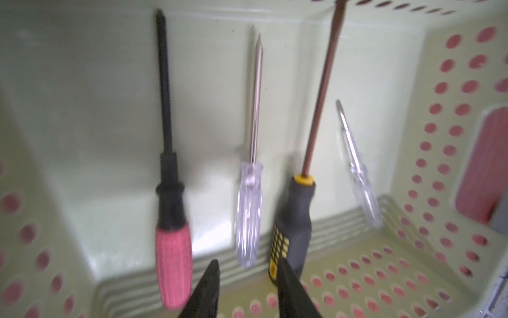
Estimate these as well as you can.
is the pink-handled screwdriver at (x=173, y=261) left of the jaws Yes.
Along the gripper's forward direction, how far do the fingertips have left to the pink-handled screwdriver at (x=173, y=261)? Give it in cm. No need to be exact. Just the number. 1
